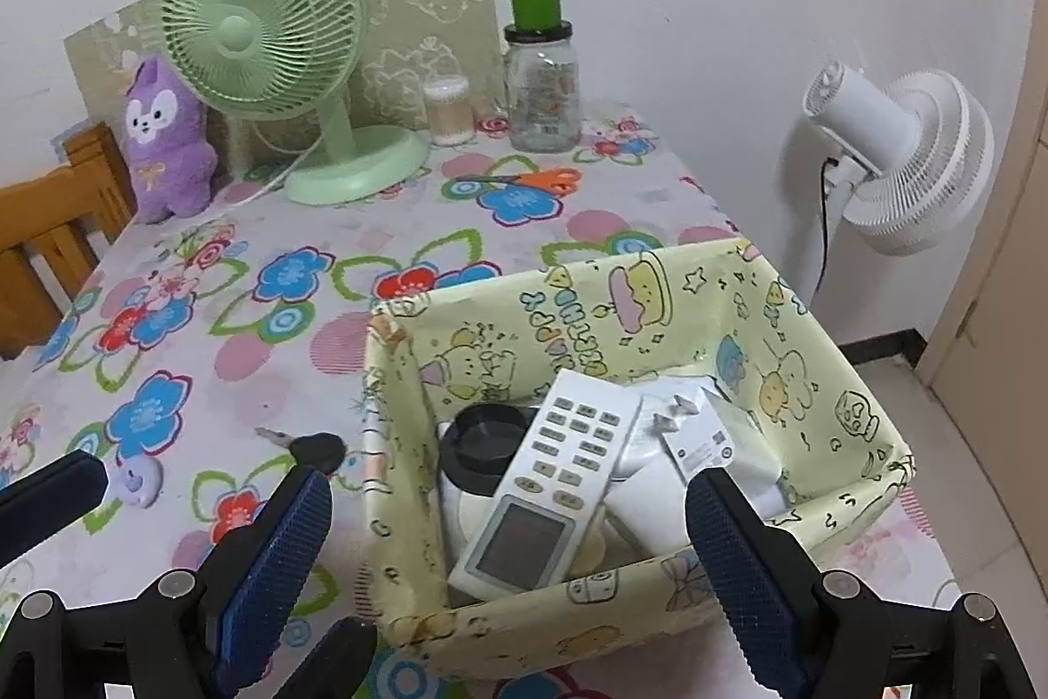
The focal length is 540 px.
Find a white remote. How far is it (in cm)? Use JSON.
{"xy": [552, 488], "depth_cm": 22.8}
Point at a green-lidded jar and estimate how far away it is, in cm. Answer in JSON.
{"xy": [542, 60], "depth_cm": 50.0}
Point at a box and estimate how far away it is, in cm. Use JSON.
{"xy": [711, 307], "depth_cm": 27.7}
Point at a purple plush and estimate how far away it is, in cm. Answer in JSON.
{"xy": [170, 158], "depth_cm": 53.3}
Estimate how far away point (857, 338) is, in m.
1.130
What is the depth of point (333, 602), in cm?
23.6
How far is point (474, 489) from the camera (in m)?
0.258
